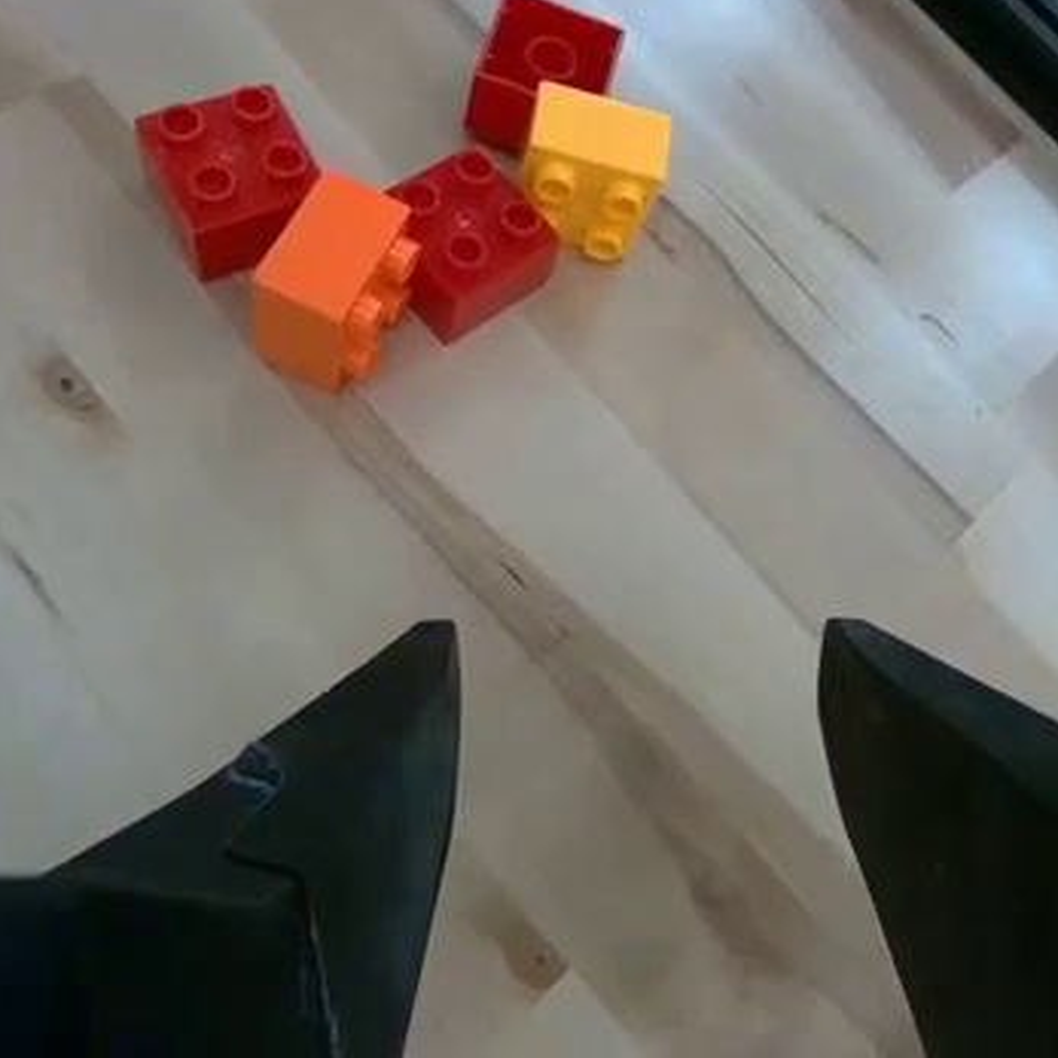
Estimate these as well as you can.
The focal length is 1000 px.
the yellow cube seen at (596, 144) grasp width ... 3.0 cm
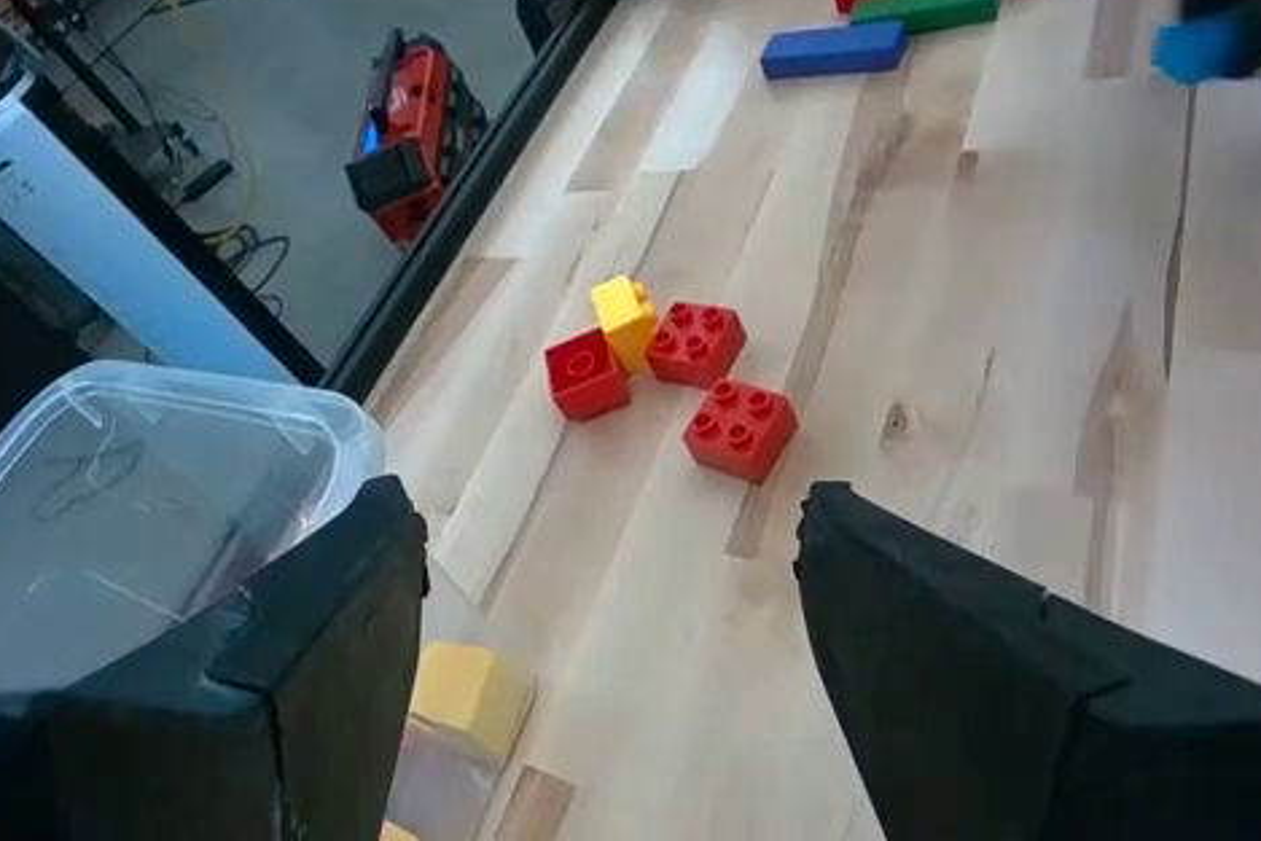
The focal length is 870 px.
the small red four-stud block seen at (738, 433) grasp width ... 3.5 cm
